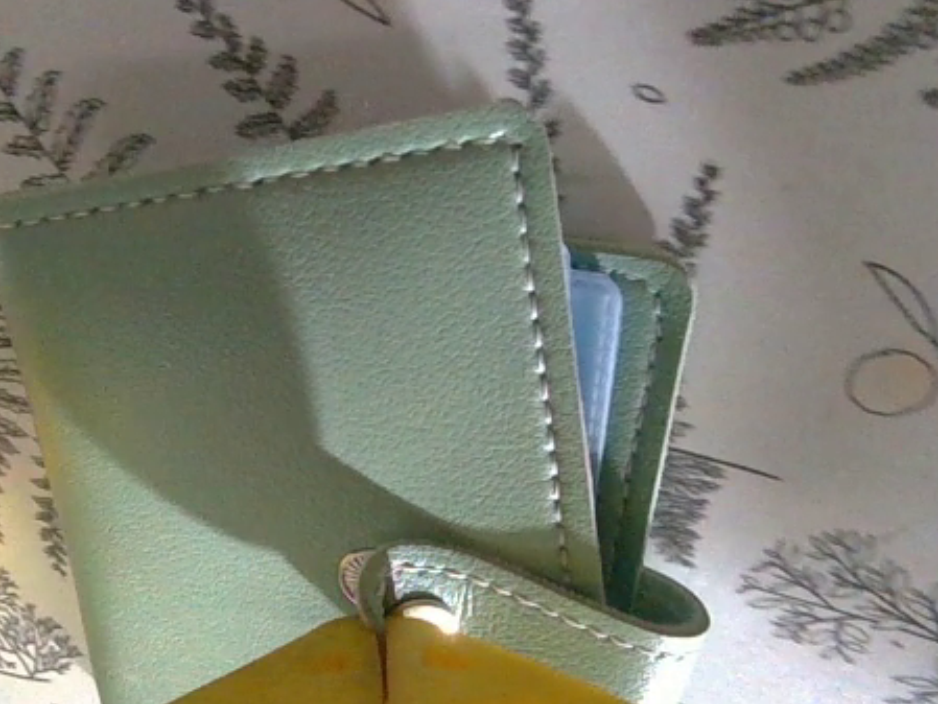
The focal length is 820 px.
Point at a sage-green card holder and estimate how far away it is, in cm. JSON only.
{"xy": [295, 354], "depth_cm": 8.7}
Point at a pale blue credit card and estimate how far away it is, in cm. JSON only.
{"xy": [592, 295], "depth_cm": 8.4}
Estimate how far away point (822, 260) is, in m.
0.085
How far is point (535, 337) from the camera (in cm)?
8.2
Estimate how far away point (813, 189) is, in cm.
8.3
